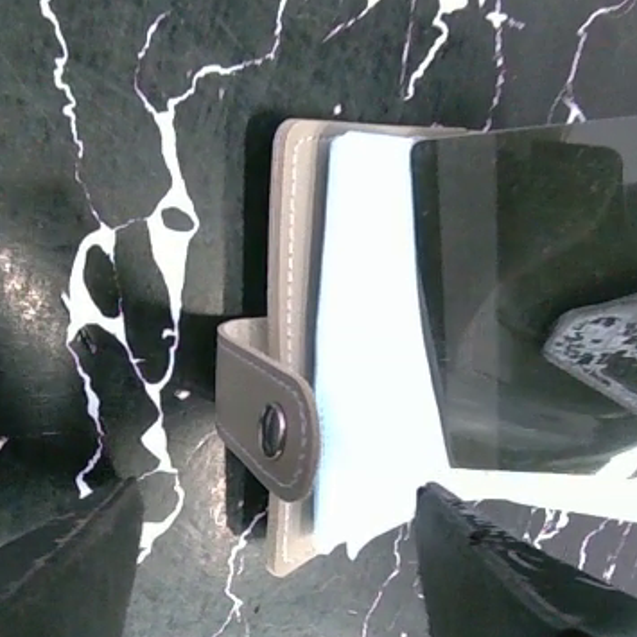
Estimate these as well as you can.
How far off are the gripper fingertips from the card holder at (x=266, y=397)?
=> The card holder at (x=266, y=397) is 29 mm away.
